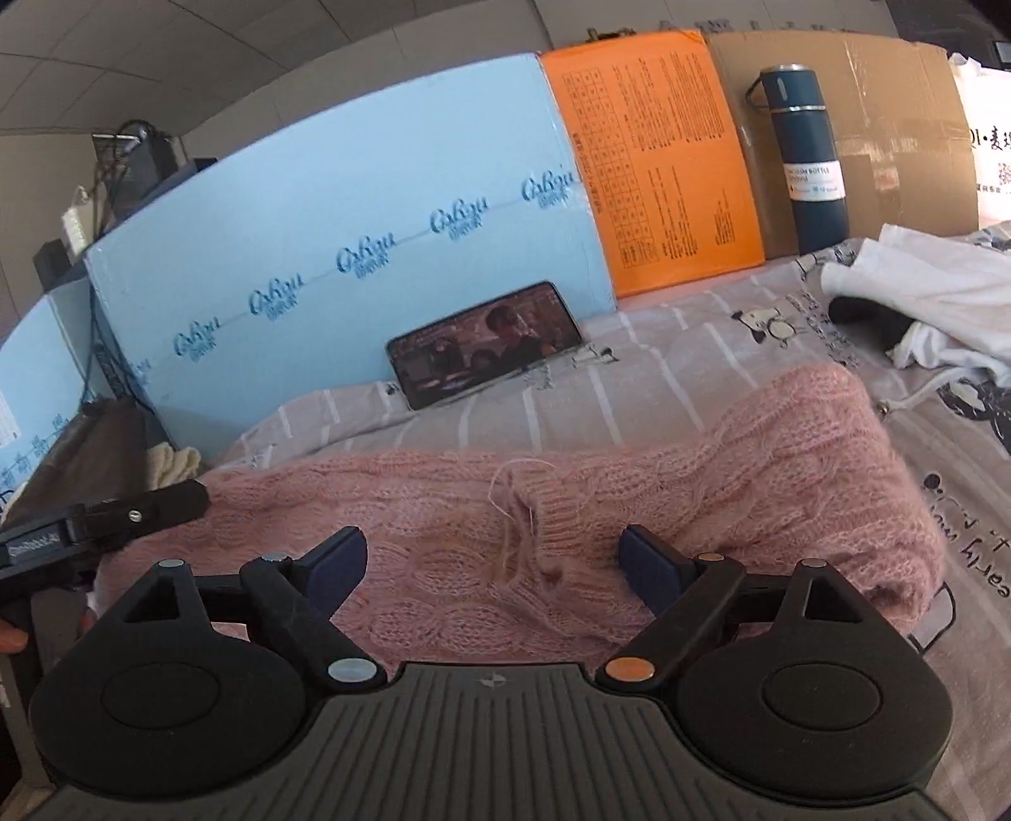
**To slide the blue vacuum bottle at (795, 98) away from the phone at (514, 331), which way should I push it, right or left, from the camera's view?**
right

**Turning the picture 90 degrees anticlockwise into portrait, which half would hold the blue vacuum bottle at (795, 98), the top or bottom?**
top

